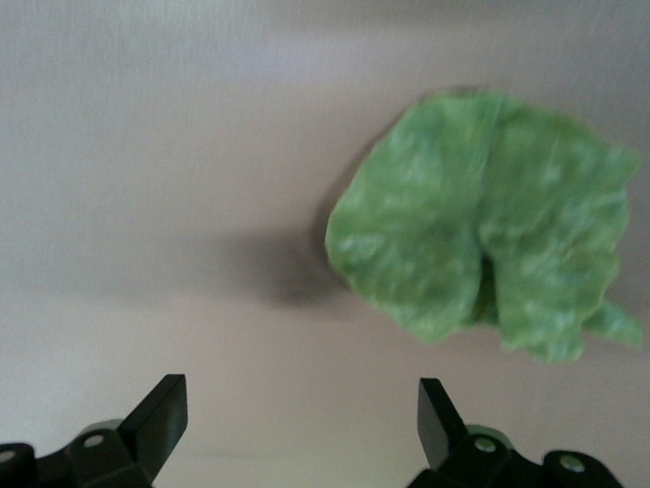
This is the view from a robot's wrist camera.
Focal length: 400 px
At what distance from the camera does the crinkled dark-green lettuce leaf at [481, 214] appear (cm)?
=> about 15.6 cm
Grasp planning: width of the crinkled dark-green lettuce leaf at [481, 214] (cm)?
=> about 11.2 cm
